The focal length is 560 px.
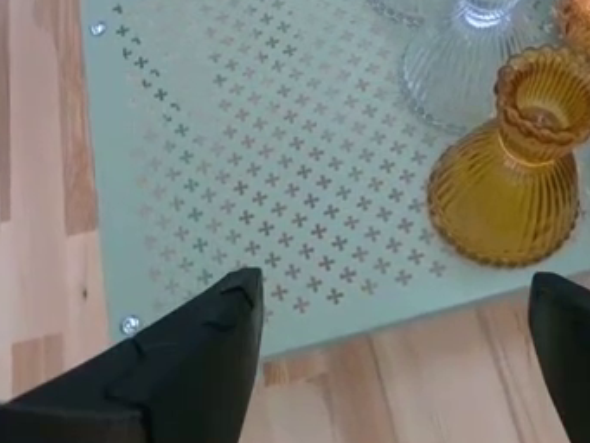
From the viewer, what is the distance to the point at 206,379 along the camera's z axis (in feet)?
0.256

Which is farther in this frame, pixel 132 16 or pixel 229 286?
pixel 132 16

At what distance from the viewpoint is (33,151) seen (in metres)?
0.476

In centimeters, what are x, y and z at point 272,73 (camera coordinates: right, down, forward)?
(-1.1, -7.7, 29.2)

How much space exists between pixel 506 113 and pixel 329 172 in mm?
107

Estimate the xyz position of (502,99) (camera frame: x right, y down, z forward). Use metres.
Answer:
(0.068, -0.040, 0.177)

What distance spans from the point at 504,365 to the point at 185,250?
0.231 meters

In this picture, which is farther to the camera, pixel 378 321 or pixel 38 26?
pixel 38 26

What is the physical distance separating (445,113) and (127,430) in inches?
9.19

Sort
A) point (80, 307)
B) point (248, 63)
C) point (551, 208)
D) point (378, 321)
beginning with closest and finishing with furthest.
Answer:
point (551, 208) < point (378, 321) < point (248, 63) < point (80, 307)

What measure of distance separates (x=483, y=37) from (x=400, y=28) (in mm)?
67

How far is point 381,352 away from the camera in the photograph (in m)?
0.384

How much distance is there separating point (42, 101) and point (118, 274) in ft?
0.958

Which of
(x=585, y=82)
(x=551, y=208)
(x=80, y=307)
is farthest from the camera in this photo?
(x=80, y=307)

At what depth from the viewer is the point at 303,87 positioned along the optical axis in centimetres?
28.7

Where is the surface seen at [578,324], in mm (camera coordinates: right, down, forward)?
(44, 16, 84)

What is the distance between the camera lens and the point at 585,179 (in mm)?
246

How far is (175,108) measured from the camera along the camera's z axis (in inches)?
11.57

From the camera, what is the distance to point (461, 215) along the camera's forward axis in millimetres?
234

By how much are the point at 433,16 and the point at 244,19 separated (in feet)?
0.335

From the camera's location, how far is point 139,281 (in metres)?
0.263

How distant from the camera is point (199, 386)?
0.247 feet

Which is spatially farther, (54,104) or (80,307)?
(54,104)
